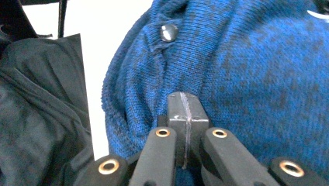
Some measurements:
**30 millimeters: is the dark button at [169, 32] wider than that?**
Nope

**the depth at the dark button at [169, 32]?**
About 135 millimeters from the camera.

